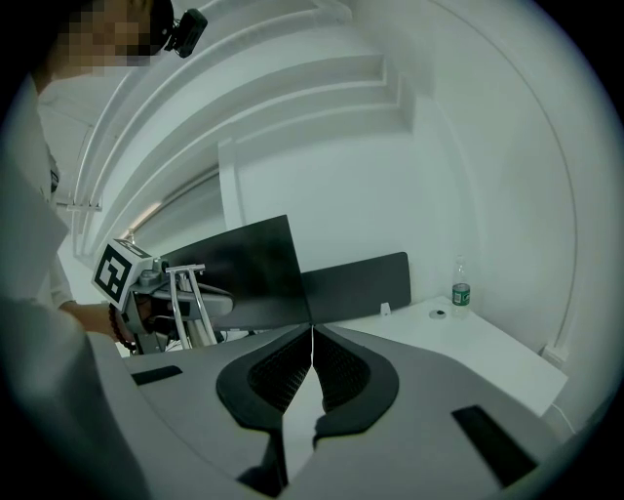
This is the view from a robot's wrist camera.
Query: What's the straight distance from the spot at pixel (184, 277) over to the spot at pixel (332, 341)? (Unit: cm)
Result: 21 centimeters.
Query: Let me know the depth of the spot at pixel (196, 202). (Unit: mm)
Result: 881 millimeters.
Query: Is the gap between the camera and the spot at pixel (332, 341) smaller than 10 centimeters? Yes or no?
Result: Yes.
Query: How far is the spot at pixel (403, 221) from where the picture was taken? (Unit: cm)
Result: 56 centimeters.
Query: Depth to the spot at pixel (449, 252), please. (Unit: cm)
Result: 53 centimeters.
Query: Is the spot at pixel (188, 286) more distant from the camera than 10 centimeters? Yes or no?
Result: Yes.
